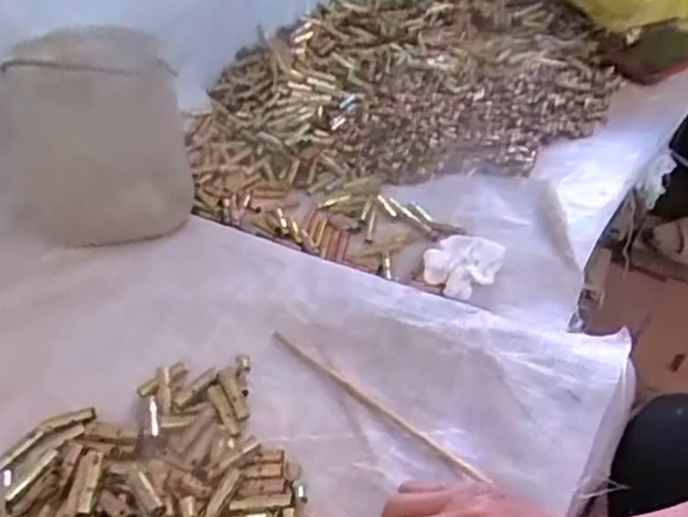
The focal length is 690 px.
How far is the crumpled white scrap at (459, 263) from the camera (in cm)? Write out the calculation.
Endpoints: (422, 260), (503, 260)
Physical size ~ 7.2 cm
Size in the image = 503 - 422 = 81 px
Depth = focal length * physical size / size in the image = 690 * 7.2 / 81 = 61.3 cm
